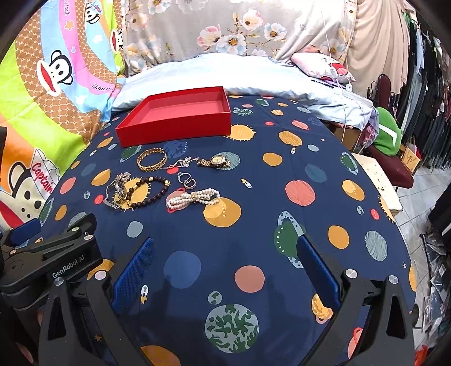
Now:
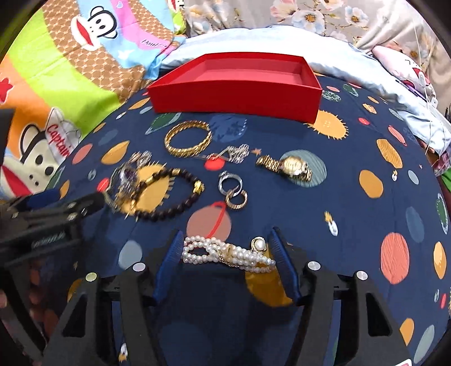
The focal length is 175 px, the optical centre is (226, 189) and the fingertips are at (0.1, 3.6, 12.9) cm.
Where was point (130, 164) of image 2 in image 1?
[118, 180]
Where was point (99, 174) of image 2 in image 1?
[93, 194]
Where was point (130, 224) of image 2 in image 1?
[129, 213]
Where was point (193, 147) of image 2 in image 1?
[157, 164]
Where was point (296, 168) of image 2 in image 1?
[219, 160]
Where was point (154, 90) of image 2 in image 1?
[119, 131]
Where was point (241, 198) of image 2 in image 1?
[192, 182]
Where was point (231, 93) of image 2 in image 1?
[174, 126]
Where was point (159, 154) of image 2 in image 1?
[135, 172]
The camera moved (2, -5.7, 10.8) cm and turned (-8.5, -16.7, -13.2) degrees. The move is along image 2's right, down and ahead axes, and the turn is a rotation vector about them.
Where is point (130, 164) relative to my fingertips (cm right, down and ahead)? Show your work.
In image 1: (118, 180)
Lens distortion: too large to triangulate
Depth by eye ≈ 18.5 cm
Right of the camera ≈ -11.4 cm
Down from the camera ≈ -3.0 cm
From the fingertips = (right, down, depth) - fingertips = (-11.4, -3.0, 18.5) - (0.1, 3.6, 12.9) = (-11.5, -6.6, 5.6) cm
Between the fingers? no
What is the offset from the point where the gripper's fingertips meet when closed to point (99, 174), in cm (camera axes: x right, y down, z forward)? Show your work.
In image 1: (93, 194)
Lens distortion: too large to triangulate
Depth by eye ≈ 18.4 cm
Right of the camera ≈ -16.5 cm
Down from the camera ≈ -1.9 cm
From the fingertips = (right, down, depth) - fingertips = (-16.5, -1.9, 18.4) - (0.1, 3.6, 12.9) = (-16.6, -5.5, 5.5) cm
Between the fingers? no
